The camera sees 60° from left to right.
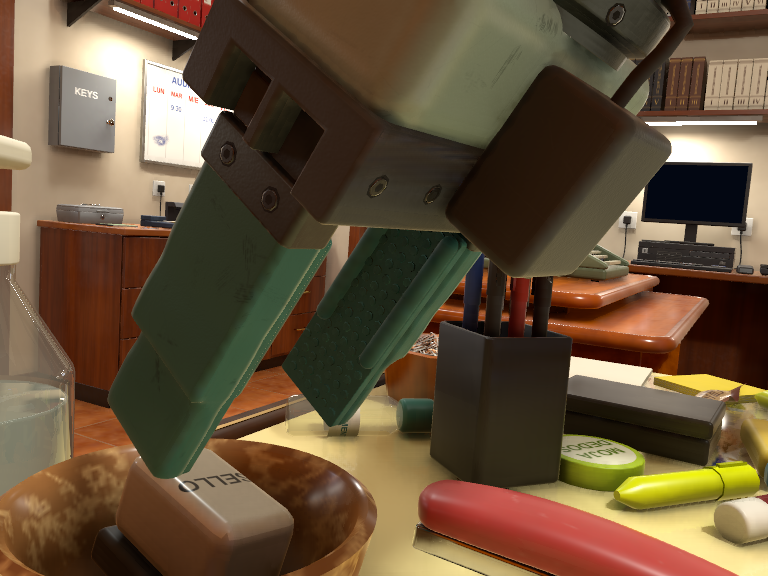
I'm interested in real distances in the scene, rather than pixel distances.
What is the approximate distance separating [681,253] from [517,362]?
2797 mm

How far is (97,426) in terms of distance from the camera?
269.9cm

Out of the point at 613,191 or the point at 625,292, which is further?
the point at 625,292

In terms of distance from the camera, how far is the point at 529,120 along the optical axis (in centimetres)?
12.3

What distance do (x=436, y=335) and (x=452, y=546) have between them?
33.4 cm

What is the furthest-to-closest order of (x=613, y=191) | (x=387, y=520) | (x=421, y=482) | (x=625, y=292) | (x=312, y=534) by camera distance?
(x=625, y=292), (x=421, y=482), (x=387, y=520), (x=312, y=534), (x=613, y=191)

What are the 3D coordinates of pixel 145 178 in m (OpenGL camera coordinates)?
(-1.297, 0.595, -3.629)

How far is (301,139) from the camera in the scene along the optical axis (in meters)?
0.12

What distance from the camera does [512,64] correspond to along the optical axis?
0.375 ft

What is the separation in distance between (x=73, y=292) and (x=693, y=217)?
2.82 meters

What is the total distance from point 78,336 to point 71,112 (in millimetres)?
1041

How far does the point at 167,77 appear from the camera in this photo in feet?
12.06

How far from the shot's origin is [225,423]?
436 millimetres

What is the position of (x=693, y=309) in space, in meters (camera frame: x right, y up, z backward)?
(0.673, -0.047, -1.451)

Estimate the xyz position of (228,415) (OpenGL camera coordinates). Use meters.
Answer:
(-0.692, -0.567, -2.968)

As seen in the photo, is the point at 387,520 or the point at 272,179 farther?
the point at 387,520

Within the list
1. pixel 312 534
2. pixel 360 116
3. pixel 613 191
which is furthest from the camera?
pixel 312 534

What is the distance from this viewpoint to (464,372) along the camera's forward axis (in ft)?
1.23

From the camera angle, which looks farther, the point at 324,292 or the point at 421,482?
the point at 324,292

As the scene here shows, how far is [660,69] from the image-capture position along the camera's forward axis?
3071mm

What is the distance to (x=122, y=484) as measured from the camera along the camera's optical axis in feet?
0.80

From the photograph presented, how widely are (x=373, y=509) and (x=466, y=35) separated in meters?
0.16

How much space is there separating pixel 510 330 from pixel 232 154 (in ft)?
0.89
